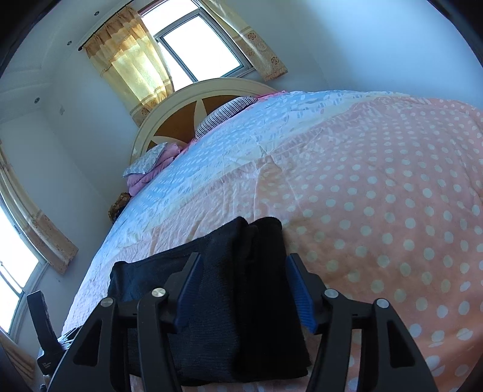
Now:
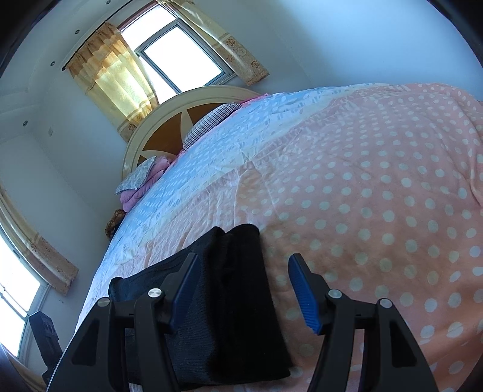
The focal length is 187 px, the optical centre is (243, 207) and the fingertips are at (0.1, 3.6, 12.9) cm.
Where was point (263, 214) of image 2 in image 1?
[286, 209]
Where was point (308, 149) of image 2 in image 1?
[330, 149]
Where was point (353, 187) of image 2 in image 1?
[378, 191]
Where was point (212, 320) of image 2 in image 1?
[234, 314]
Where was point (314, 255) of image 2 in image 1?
[338, 254]
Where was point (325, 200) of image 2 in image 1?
[350, 201]
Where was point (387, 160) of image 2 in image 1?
[410, 169]
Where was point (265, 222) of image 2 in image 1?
[288, 217]
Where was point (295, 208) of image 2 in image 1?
[320, 206]
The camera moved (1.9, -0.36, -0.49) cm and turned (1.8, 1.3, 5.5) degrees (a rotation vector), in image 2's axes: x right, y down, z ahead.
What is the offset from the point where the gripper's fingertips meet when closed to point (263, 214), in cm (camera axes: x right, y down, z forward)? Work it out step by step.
In image 1: (286, 209)
Lens distortion: small
Corrected for the turn = (286, 209) rotated by (-1.8, -1.3, -5.5) degrees = (282, 211)
Disparity in x = 282 − 263 = 19 px
Pixels from centre = 282 − 243 = 39 px
Depth = (focal length × move right − pixels from centre × move ahead) / disparity = (187 × 1.9 − 39 × (-0.49)) / 19 = (355.3 − (-19.11)) / 19 = 374.41 / 19 = 19.7 cm
Right of the camera = (x − centre x) × depth / focal length = (263 − 243) × 19.7 / 187 = 2.1 cm
Down from the camera = (y − centre y) × depth / focal length = (214 − 207) × 19.7 / 187 = 0.7 cm
From the fingertips = (right, down, depth) − fingertips = (2.1, 0.7, 19.7) − (0.1, 3.6, 12.9) = (2.0, -2.9, 6.8) cm
Is that point where the fingertips would close? no
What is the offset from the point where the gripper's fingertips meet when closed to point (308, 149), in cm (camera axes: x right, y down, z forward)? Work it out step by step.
In image 1: (330, 149)
Lens distortion: too large to triangulate
Estimated depth ≈ 25.4 cm
Right of the camera ≈ 9.6 cm
Down from the camera ≈ -8.7 cm
From the fingertips = (right, down, depth) − fingertips = (9.6, -8.7, 25.4) − (0.1, 3.6, 12.9) = (9.5, -12.3, 12.5) cm
Is that point where the fingertips would close? no
